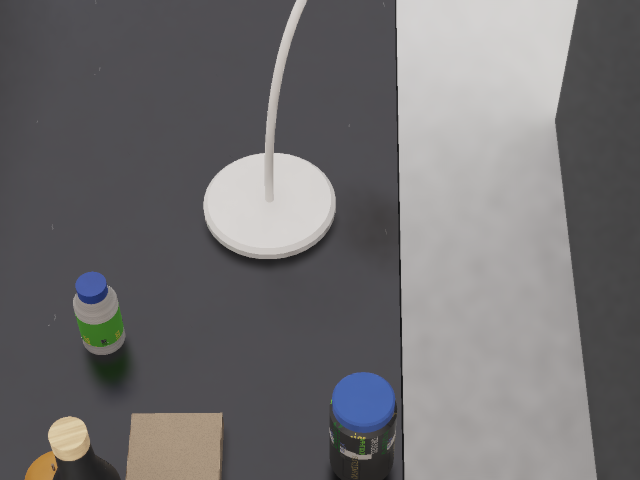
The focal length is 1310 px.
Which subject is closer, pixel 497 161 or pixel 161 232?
pixel 161 232

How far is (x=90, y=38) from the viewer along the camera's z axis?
1.628 metres

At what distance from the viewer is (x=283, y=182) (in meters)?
1.457

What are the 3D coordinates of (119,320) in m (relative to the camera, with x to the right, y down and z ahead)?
(-0.202, 0.081, 1.320)

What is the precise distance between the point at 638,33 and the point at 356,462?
92.6 cm

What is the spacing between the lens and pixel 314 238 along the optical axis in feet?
4.636

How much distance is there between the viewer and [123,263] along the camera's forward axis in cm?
141.2

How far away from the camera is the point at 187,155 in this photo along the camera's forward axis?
4.944 feet

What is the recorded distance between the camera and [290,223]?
55.95 inches

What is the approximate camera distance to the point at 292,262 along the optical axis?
4.629 ft

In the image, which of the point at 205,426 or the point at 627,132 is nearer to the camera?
the point at 205,426

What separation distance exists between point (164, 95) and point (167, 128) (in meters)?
0.054

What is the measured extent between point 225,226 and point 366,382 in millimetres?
312

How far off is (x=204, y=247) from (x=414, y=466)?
0.851 m

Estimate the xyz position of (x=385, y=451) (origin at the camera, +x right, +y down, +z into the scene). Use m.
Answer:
(0.060, 0.194, 1.202)

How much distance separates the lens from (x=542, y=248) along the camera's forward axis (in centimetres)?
241.7
